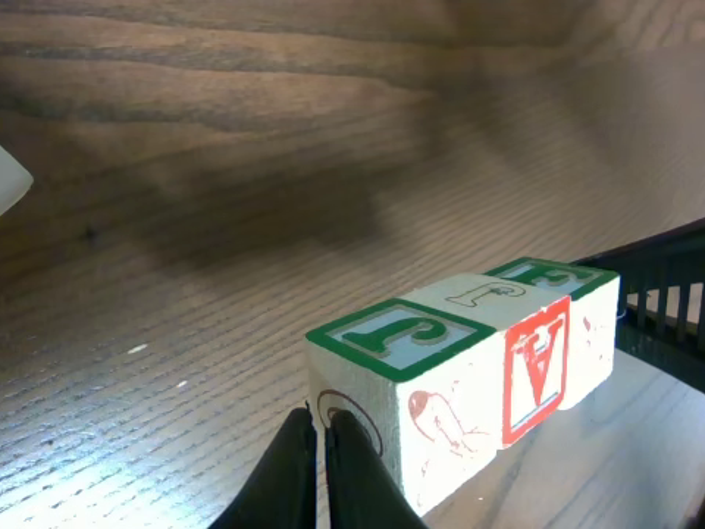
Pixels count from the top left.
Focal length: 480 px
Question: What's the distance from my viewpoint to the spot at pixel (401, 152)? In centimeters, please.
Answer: 20.7

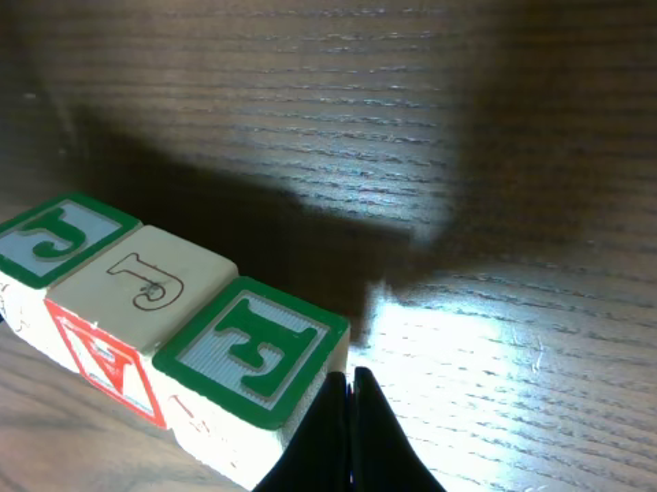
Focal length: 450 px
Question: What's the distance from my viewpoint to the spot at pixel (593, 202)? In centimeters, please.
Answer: 8.9

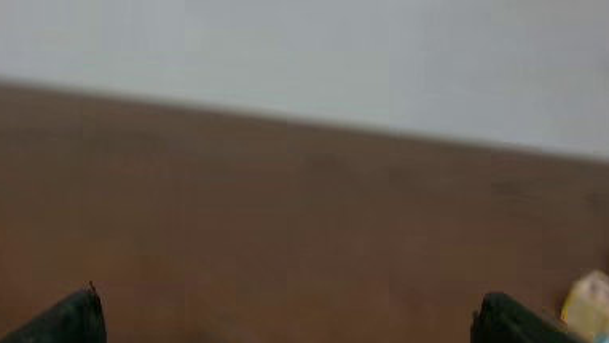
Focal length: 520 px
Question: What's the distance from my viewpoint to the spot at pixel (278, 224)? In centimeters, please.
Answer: 44.7

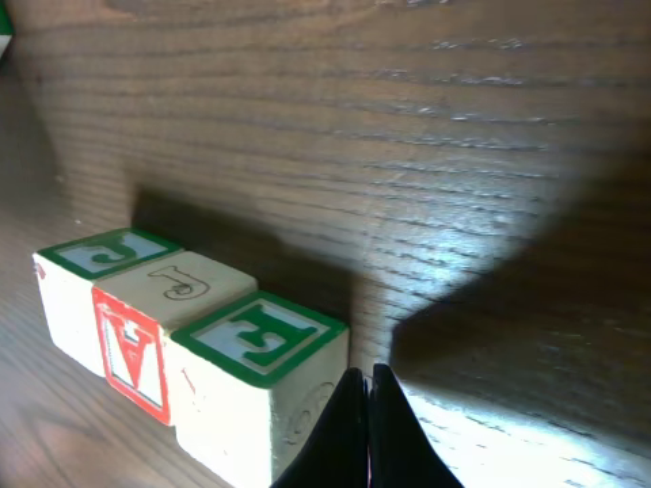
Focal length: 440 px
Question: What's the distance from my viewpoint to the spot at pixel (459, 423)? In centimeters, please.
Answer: 9.4

